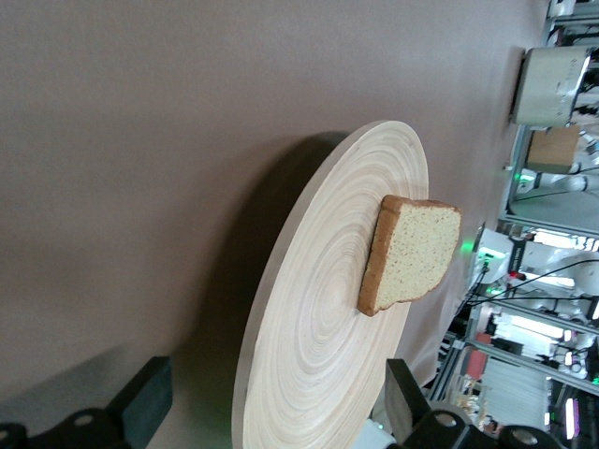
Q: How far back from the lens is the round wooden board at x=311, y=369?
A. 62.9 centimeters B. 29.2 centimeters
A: B
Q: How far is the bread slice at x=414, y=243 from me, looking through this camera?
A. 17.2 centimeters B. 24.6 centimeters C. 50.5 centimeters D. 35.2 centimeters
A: D
